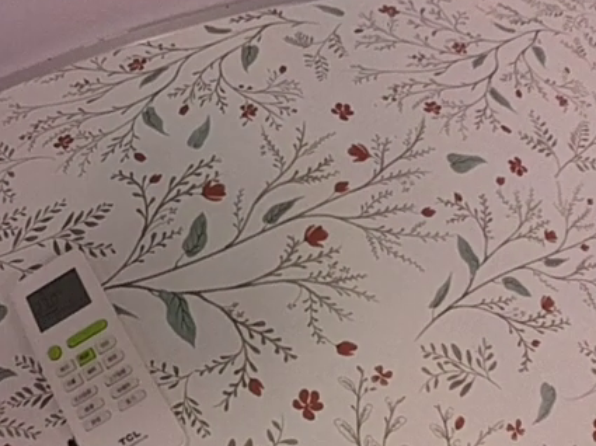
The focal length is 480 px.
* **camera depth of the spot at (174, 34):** 39 centimetres
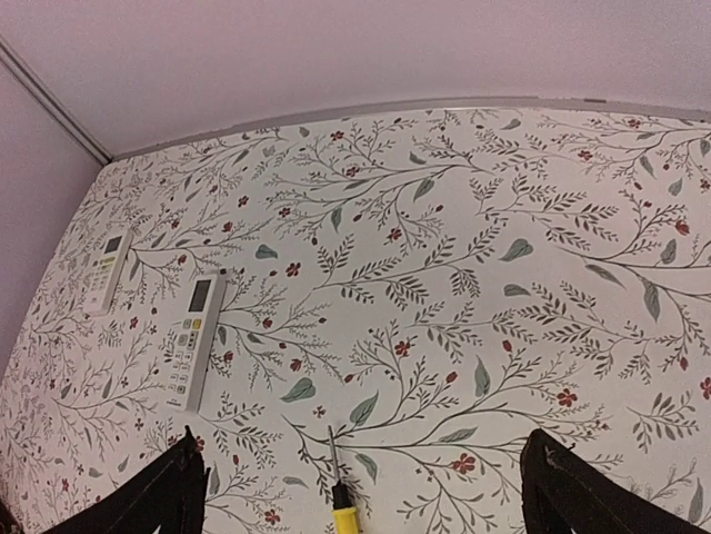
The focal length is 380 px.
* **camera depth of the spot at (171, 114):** 59 centimetres
